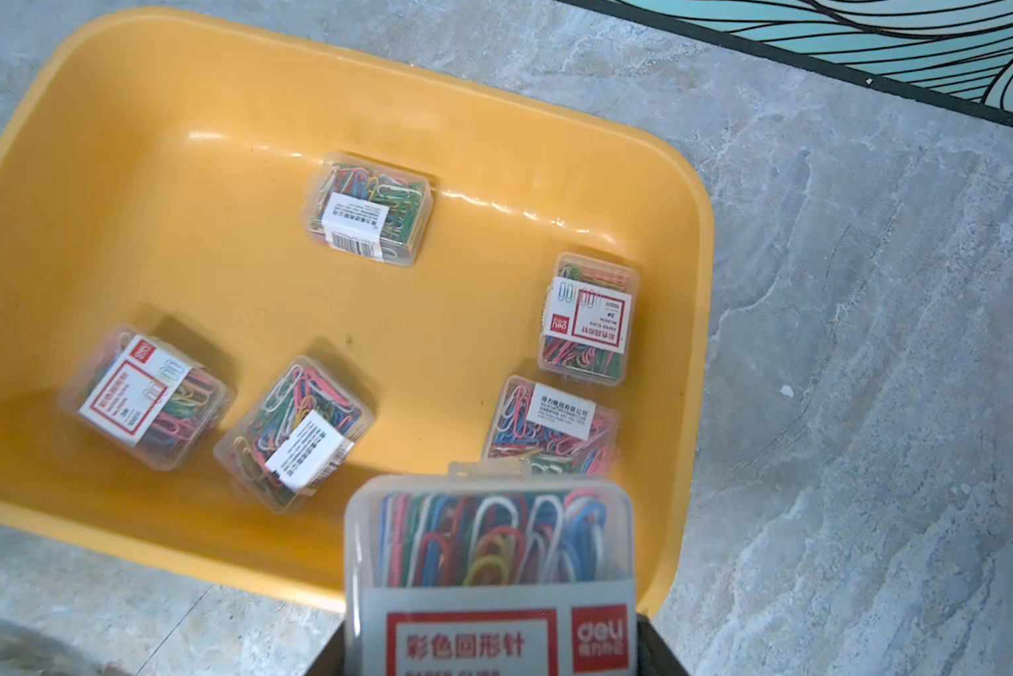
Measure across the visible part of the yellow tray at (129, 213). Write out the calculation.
True span ~ 24.7 cm
Opposite edges: (245, 588), (375, 58)
Span in the image = sqrt((375 - 245)**2 + (588 - 58)**2) = 546 px
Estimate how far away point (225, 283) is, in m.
0.276
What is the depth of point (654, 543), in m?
0.201
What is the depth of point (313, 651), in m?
0.241
